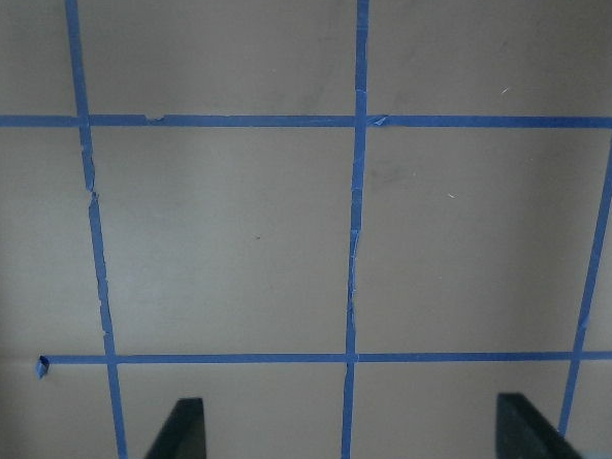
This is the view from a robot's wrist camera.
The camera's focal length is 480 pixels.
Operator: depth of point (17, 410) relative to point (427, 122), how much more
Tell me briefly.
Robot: 0.073 m more distance.
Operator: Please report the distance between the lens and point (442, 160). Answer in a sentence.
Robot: It's roughly 0.433 m from the lens.
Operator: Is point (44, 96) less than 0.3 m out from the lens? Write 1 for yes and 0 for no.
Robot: 0
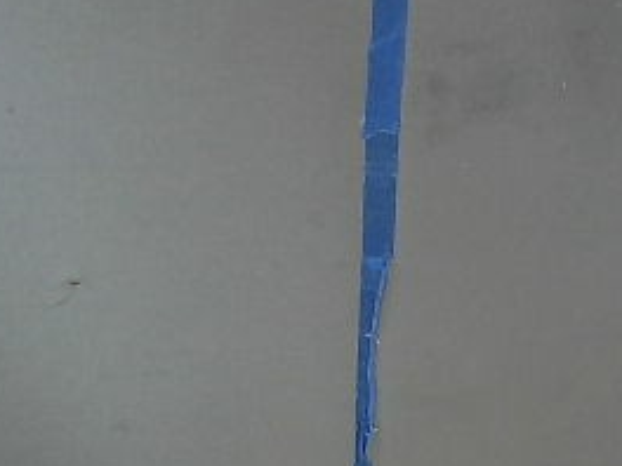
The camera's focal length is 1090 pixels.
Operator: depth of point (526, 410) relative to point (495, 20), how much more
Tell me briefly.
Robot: 0.048 m more distance.
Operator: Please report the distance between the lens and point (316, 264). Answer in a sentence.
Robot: It's roughly 0.332 m from the lens.
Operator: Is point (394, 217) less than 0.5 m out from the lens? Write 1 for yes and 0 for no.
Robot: 1
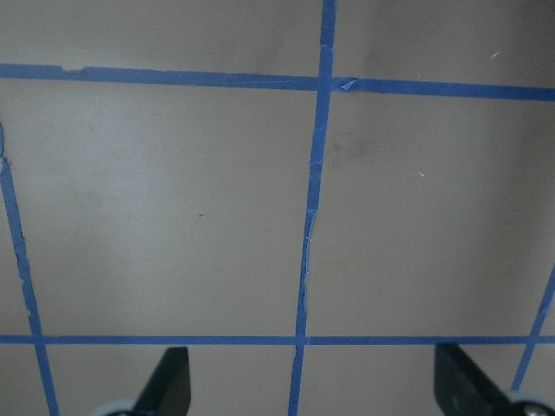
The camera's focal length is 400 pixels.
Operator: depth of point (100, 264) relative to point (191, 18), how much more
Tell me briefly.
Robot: 0.066 m more distance.
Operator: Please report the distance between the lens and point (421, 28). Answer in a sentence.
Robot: It's roughly 0.288 m from the lens.
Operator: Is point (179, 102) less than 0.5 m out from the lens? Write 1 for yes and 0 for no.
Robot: 1
